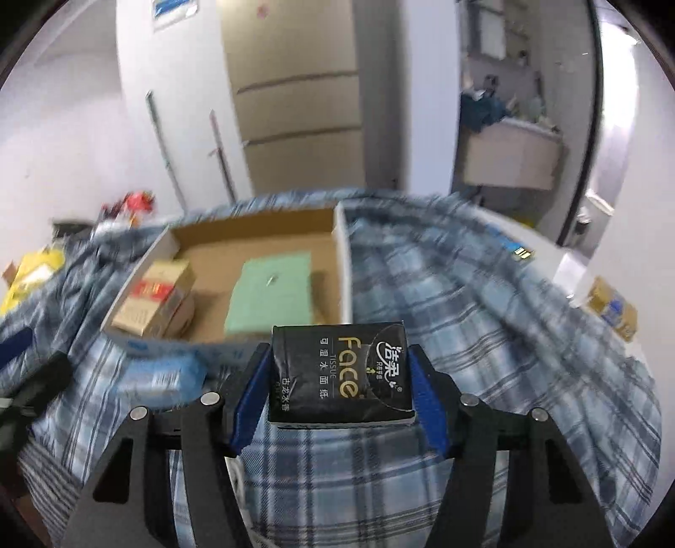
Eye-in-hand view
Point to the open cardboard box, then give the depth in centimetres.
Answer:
(344, 252), 22.8 centimeters
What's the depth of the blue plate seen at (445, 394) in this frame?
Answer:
I don't see any blue plate in this image.
